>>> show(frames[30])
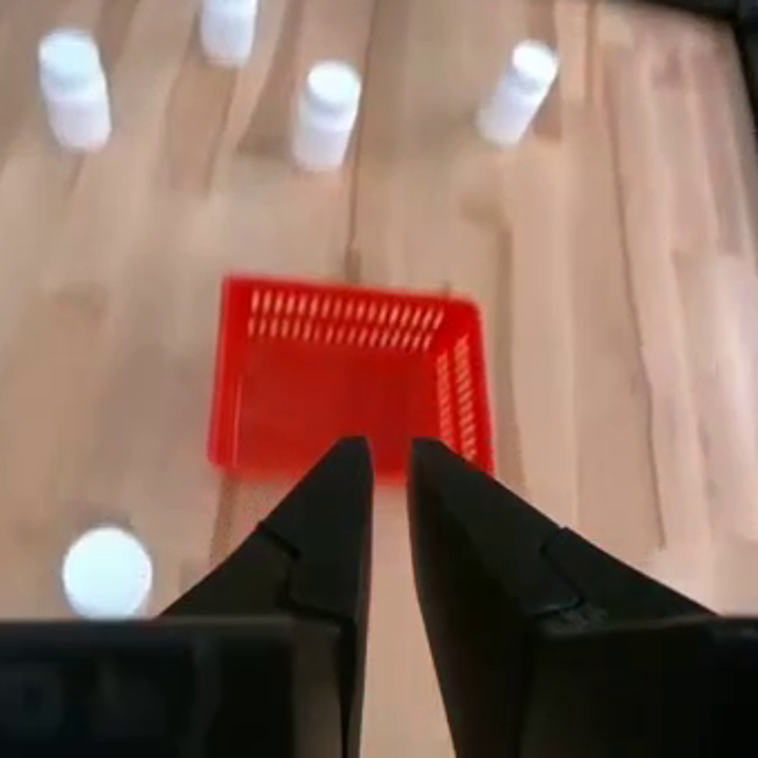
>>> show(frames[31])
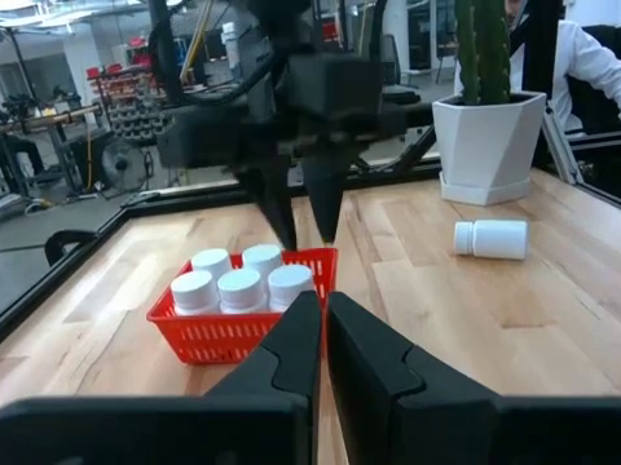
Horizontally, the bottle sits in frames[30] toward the left.
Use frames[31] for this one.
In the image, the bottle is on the right.
